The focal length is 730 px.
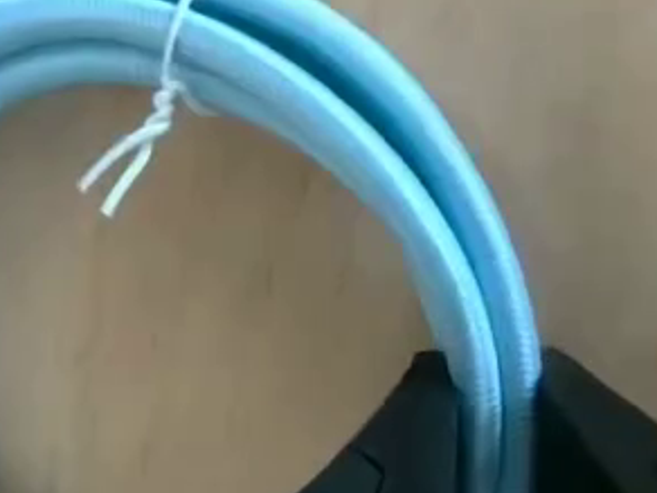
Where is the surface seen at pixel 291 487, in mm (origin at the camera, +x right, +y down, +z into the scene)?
(-6, 42, 128)

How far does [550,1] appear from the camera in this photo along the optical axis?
0.108 m

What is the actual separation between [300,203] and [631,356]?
5.8cm

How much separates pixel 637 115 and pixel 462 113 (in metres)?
0.027

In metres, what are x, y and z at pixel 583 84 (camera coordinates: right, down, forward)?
(0.039, -0.025, 0.107)

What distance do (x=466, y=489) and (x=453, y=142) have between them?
0.150 ft

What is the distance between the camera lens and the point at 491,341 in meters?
0.094

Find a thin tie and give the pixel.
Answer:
[165, 97]

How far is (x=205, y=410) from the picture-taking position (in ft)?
0.434

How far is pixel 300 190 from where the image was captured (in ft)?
0.402

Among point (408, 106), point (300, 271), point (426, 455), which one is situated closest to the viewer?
point (426, 455)

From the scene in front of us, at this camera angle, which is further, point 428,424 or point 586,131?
point 586,131

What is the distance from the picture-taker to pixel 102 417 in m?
0.140

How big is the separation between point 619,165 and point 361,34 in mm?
43

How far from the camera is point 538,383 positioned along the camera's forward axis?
9.4 centimetres

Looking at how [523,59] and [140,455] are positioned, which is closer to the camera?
[523,59]

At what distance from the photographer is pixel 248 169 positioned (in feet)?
0.411

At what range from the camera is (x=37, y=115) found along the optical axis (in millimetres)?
136
